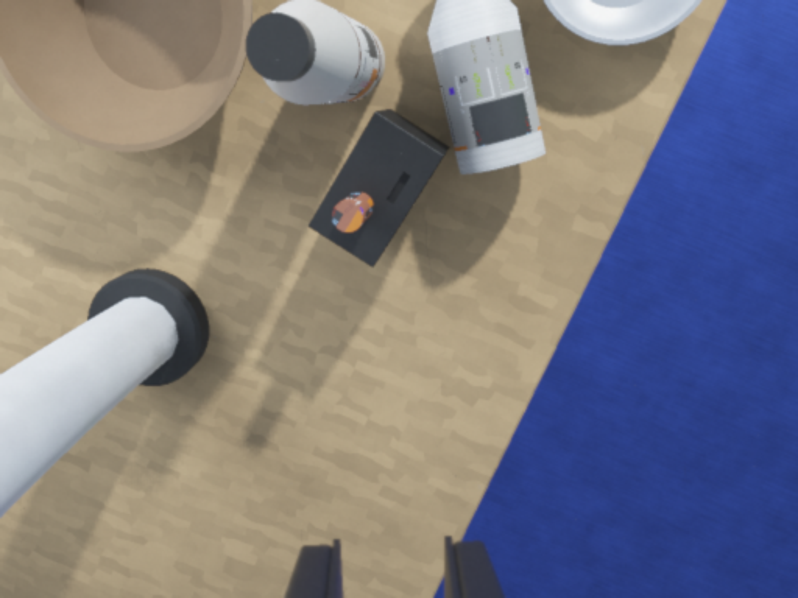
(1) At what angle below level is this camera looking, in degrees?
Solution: 73
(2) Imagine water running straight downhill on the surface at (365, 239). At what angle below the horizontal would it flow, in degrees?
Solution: 0
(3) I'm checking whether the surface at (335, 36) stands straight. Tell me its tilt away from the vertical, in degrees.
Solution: 22
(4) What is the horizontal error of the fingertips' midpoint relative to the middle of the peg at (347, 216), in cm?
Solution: 6.5
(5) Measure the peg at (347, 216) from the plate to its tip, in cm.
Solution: 3.9
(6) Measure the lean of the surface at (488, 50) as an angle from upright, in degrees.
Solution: 77
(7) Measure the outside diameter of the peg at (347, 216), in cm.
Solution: 1.8
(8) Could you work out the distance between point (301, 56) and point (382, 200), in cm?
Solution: 12.7
